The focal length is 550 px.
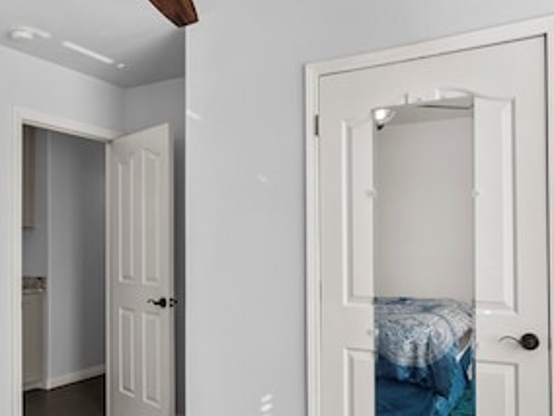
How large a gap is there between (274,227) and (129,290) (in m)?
1.60

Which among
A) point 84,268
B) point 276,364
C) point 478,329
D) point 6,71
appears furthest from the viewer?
point 84,268

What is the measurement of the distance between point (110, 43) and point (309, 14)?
1343 millimetres

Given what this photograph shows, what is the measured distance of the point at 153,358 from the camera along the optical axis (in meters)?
3.59

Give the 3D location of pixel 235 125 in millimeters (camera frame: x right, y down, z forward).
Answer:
(-214, -411, 2844)

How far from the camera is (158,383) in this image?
3534mm

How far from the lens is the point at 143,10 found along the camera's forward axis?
9.54 ft

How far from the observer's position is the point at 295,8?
271 centimetres

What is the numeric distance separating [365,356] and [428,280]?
1.47ft

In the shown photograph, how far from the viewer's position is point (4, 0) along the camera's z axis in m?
2.79

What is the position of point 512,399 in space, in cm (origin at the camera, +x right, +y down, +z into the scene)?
(91, 75, 210)

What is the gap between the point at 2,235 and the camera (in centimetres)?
332

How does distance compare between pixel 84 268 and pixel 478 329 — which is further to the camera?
pixel 84 268

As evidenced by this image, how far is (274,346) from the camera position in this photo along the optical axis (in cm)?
266

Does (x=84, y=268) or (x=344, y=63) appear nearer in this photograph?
(x=344, y=63)

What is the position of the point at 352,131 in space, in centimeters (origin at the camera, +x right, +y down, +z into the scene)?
(34, -34, 252)

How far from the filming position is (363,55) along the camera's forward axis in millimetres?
2501

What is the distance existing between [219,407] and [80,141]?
3.50 metres

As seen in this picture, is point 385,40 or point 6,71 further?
point 6,71

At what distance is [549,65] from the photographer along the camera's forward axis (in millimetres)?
2093

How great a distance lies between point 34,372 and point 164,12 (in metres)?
4.03

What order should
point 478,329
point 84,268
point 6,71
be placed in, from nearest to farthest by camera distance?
point 478,329
point 6,71
point 84,268

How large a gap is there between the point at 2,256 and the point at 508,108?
2.88 m
